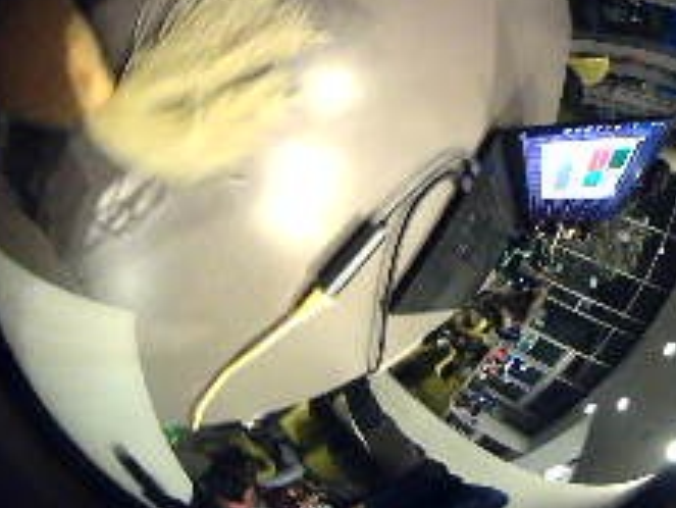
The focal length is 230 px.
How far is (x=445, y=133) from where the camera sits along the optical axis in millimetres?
171

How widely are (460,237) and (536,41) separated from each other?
1.210 ft

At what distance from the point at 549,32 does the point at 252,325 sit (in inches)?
25.91

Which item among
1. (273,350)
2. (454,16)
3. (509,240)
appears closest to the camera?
(454,16)

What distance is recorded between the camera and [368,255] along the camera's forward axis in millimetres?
174

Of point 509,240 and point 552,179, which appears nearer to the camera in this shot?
point 552,179

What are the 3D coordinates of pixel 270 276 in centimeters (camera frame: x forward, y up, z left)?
(16.1, -1.7, 4.5)

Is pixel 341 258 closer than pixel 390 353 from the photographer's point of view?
Yes

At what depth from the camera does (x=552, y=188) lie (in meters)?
0.267

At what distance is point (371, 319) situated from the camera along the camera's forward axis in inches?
10.84

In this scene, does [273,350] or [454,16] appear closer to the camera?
[454,16]

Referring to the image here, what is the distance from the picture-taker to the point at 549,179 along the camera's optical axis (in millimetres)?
247

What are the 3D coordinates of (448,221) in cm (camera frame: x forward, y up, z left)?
(23.0, 2.9, -11.7)

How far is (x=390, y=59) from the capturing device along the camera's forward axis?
0.105 meters

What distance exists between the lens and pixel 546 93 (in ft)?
0.900

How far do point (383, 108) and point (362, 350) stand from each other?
0.940ft

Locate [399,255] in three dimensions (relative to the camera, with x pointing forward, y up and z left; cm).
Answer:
(21.2, -0.3, -5.5)

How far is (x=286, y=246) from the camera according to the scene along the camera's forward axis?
15.2 centimetres

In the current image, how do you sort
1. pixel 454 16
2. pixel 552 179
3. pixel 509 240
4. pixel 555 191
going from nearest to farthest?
pixel 454 16
pixel 552 179
pixel 555 191
pixel 509 240

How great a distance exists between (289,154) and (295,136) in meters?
0.011

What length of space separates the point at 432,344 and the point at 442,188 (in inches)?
101.47

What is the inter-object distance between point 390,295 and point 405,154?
0.152 metres

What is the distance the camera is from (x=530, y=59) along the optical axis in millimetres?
184
